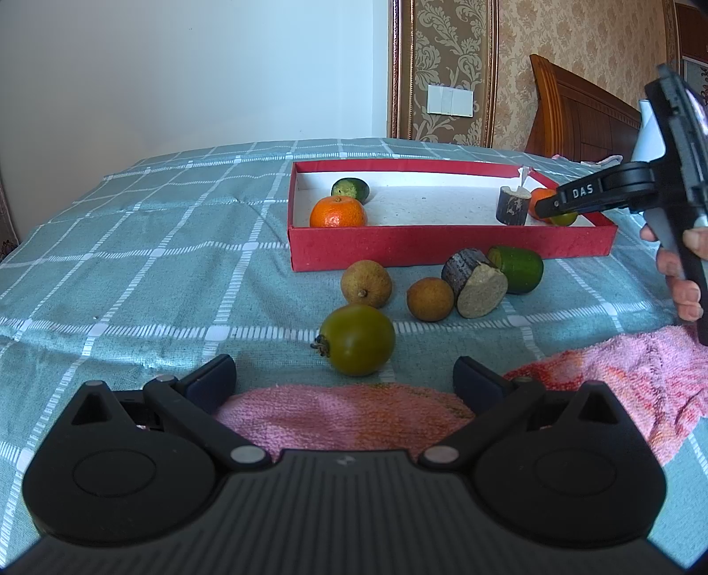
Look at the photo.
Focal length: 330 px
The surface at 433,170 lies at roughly 38.2 centimetres from the camera.
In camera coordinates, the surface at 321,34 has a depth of 72.6 centimetres.
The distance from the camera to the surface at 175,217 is 31.8 centimetres.
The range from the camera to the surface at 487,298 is 18.3 centimetres.
